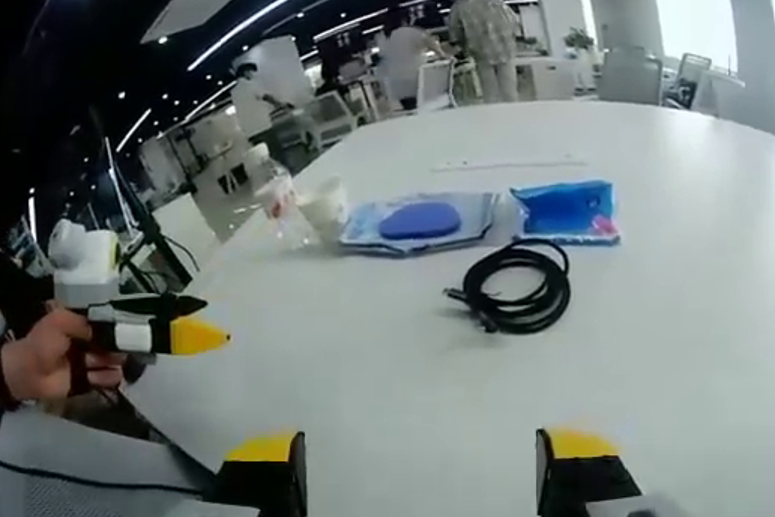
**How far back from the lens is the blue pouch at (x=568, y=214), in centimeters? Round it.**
roughly 33 centimeters

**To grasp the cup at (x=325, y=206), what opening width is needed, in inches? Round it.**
roughly 2 inches

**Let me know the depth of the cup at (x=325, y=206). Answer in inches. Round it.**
roughly 15 inches

